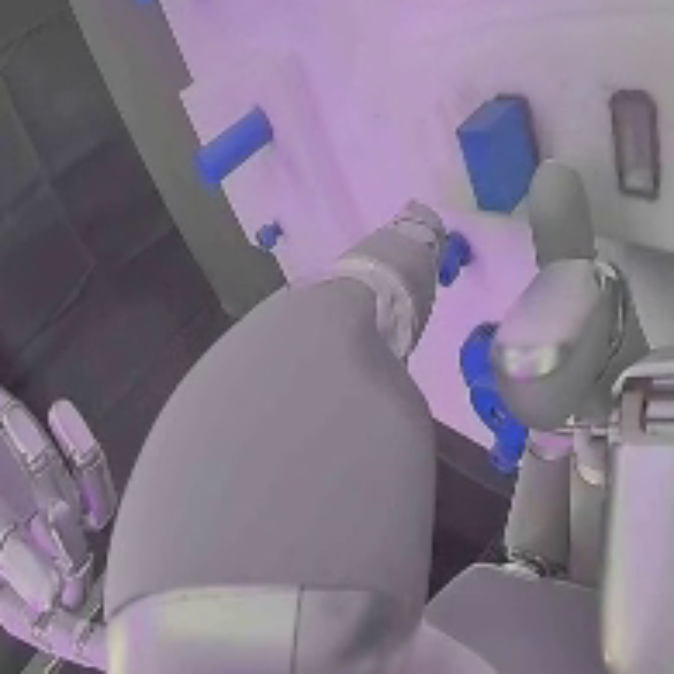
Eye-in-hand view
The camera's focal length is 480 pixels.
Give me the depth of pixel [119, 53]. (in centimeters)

Maybe 48.5 centimeters.

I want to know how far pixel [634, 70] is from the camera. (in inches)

Looks like 3.3 inches.

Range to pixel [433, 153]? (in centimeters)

It's roughly 16.0 centimeters from the lens.

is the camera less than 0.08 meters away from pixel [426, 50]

nope

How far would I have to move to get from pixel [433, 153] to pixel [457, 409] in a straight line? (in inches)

I'd say 6.6 inches.

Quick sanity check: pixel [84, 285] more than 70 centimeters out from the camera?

yep

